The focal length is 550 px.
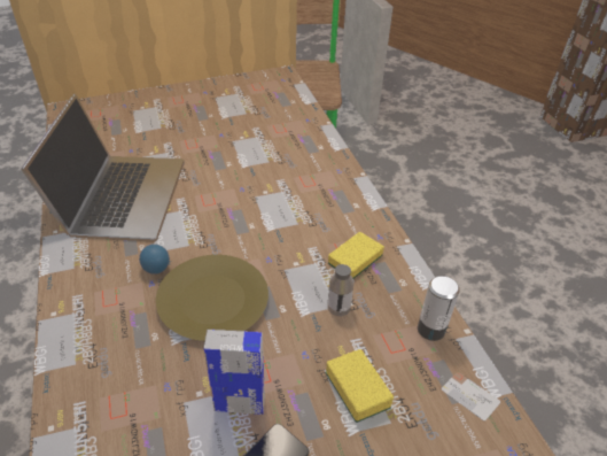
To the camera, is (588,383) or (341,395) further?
(588,383)

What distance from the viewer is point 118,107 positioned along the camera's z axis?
1.725 meters

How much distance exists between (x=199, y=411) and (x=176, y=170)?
2.358 feet

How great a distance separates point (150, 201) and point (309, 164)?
44.0 cm

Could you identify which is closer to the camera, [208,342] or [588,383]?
[208,342]

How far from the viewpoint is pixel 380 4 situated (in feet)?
8.879

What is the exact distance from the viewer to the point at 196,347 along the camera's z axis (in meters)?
1.052

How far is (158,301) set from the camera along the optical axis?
111.3 centimetres

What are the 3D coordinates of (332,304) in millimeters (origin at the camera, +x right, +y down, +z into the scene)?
(57, 155, 1109)

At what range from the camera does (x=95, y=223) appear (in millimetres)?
1293

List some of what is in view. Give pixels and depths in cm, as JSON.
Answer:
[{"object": "box", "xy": [235, 370], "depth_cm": 86.2}, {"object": "laptop", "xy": [99, 182], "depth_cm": 141.6}, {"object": "bottle", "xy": [341, 291], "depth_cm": 107.1}, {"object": "plate", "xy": [211, 295], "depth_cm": 114.6}]

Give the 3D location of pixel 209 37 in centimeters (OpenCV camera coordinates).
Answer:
(-30.7, -62.1, 178.0)

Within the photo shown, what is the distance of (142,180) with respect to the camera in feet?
4.662

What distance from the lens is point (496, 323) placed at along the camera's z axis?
2104mm

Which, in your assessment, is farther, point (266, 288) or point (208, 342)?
point (266, 288)

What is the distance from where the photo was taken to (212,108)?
5.653ft

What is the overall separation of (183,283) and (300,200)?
0.389 m

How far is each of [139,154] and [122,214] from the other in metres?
0.275
